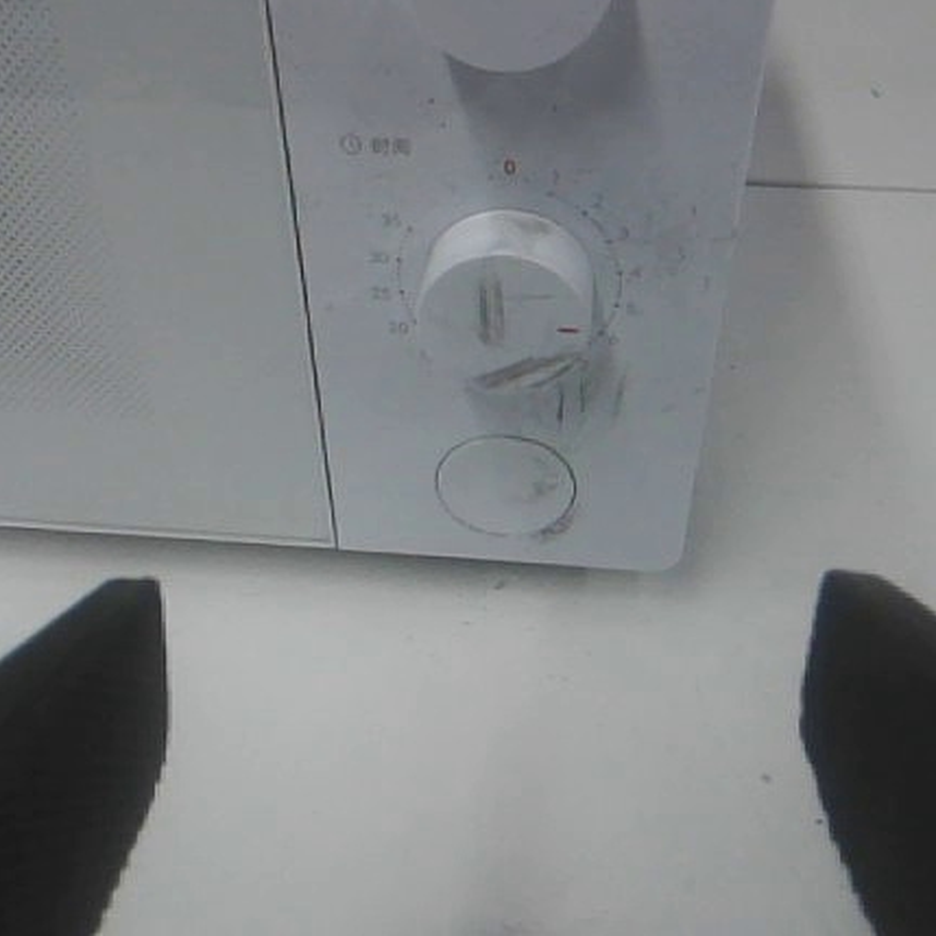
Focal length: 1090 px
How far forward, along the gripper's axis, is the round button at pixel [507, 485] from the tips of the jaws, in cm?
14.6 cm.
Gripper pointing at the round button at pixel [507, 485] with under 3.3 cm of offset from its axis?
No.
